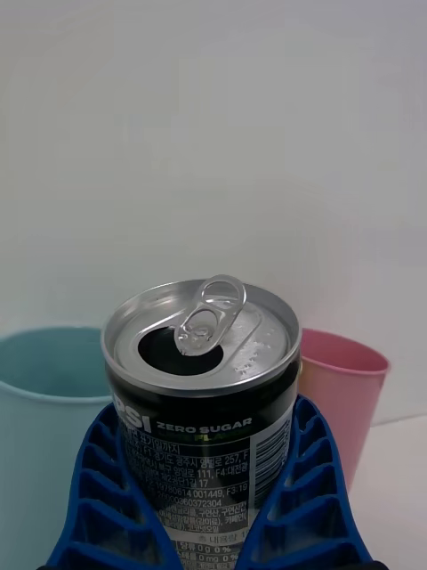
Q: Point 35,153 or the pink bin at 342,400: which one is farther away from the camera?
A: the pink bin at 342,400
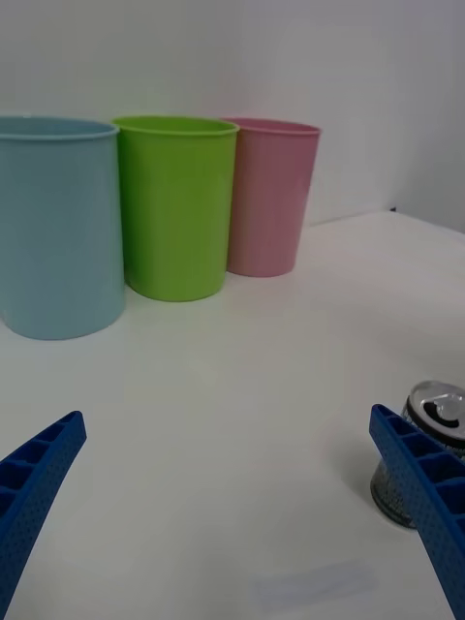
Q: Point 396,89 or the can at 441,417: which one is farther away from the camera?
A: point 396,89
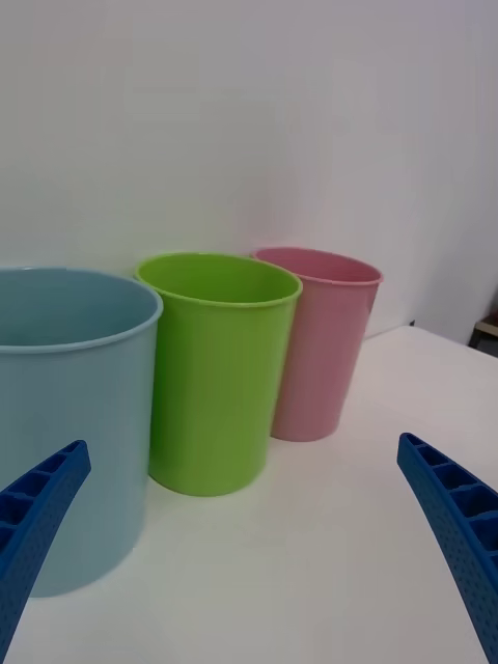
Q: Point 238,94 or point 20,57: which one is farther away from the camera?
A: point 238,94
